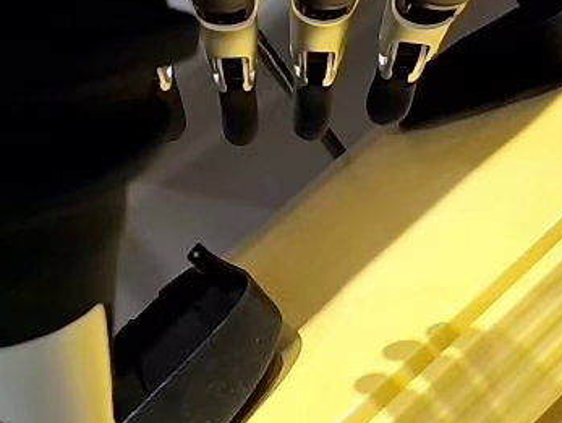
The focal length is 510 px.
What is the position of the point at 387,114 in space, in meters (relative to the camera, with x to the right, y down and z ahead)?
(0.034, -0.031, 0.165)

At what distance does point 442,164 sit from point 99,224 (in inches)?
13.24

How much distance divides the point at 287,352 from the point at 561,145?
183mm

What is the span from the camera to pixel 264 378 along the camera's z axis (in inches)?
10.71

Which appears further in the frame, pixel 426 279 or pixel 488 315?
pixel 426 279

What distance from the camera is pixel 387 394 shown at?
0.196m

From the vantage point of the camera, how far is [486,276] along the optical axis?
0.214 metres

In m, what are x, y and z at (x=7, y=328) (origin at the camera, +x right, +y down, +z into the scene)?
(-0.033, 0.014, 0.061)

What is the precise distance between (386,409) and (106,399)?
139 millimetres

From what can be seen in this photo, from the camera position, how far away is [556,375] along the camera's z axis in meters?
0.201

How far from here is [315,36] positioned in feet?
0.506

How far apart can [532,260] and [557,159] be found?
0.078 meters

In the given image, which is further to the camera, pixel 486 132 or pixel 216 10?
pixel 486 132

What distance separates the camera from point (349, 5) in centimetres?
14.7

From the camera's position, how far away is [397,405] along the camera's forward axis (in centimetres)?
18.9

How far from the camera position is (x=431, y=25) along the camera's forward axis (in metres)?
0.130

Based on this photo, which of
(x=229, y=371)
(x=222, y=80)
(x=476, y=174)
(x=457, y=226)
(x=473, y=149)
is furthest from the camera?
(x=473, y=149)

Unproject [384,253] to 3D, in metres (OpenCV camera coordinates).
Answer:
(0.062, 0.025, 0.304)

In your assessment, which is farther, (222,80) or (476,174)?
(476,174)

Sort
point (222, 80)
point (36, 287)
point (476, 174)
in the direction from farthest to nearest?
point (476, 174), point (222, 80), point (36, 287)

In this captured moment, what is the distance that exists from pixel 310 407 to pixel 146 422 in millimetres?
70

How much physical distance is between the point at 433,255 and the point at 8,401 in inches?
8.83

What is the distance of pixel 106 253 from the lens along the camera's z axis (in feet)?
0.211
